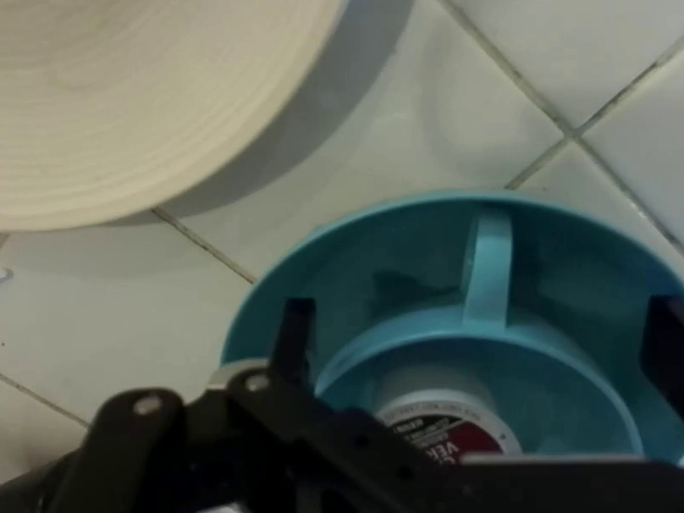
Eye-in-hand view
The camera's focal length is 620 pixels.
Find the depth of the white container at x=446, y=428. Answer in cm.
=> Close to 16.5 cm.
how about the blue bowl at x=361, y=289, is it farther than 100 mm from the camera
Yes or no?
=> Yes.
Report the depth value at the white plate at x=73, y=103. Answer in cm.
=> 17.6 cm or so.
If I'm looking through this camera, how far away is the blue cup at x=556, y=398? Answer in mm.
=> Depth: 171 mm.
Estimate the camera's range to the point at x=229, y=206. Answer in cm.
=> About 20.7 cm from the camera.
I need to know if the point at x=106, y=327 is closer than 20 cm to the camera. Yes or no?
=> No.
